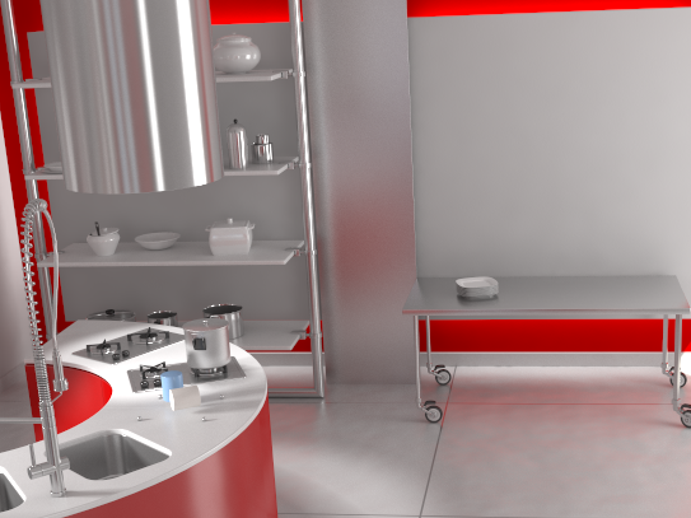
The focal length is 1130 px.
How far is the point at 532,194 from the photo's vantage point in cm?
668

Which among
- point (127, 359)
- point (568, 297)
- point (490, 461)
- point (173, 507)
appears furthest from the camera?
point (568, 297)

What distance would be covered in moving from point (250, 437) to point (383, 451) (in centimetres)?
197

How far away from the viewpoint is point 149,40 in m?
4.33

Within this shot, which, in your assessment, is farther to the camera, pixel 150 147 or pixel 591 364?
pixel 591 364

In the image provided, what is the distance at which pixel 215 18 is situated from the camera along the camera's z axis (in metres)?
7.07

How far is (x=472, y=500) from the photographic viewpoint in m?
5.33

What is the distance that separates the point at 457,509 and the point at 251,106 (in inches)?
112

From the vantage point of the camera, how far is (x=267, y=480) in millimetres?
4363

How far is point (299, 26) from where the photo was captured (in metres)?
6.36

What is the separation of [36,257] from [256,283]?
4.35ft

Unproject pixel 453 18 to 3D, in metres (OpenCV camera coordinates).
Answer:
(0.62, -1.37, 6.53)

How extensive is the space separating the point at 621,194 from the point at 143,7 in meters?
3.34

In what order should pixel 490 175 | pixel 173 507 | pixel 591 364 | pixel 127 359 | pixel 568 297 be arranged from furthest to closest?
pixel 591 364
pixel 490 175
pixel 568 297
pixel 127 359
pixel 173 507

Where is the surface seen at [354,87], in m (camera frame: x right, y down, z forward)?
(0.06, -0.99, 6.65)

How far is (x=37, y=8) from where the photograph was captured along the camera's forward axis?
7249mm

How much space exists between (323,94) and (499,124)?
104cm

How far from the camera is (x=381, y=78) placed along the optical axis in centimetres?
661

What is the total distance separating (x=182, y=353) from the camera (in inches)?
195

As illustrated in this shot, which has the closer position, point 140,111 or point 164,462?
point 164,462

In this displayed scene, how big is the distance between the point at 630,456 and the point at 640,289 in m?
1.05

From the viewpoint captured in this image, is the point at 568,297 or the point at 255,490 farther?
the point at 568,297

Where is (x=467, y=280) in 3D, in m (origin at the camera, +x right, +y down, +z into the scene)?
(0.70, 0.13, 6.48)
